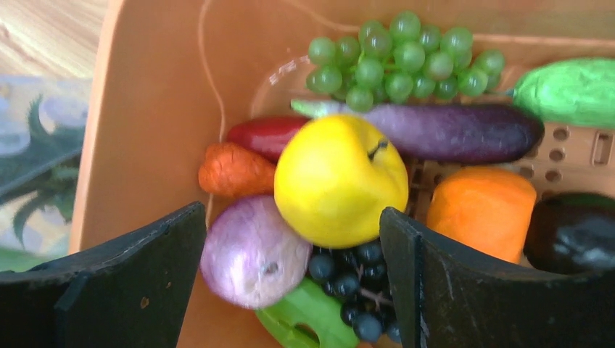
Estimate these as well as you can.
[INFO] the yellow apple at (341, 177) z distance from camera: 15.4 centimeters
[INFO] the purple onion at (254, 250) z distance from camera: 18.3 centimeters
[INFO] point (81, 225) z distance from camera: 14.8 centimeters
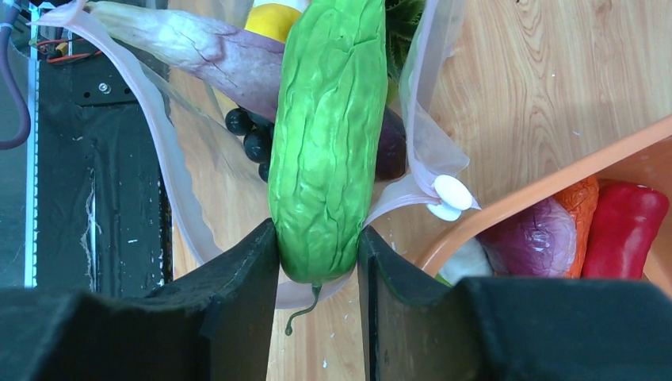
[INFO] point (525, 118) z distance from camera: 34.2 centimeters
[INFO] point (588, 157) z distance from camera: 16.5 centimeters
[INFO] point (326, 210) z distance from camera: 12.1 centimeters
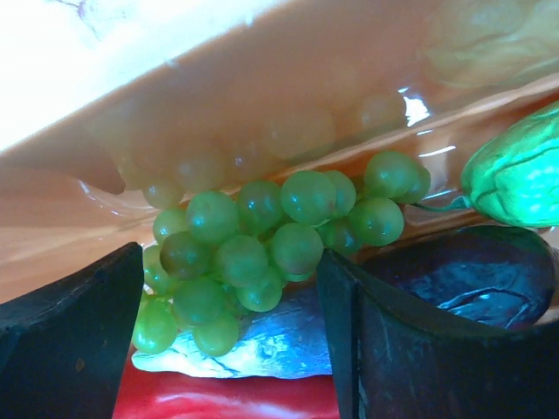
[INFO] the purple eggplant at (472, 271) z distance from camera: 13.3 centimeters
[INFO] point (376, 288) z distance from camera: 9.8 centimeters
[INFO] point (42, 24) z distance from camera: 24.5 centimeters
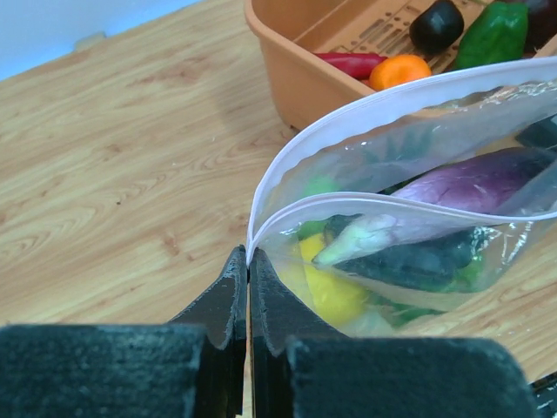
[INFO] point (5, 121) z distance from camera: 56.5 centimeters
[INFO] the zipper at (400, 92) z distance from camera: 15.4 centimeters
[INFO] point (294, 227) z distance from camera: 15.6 centimeters
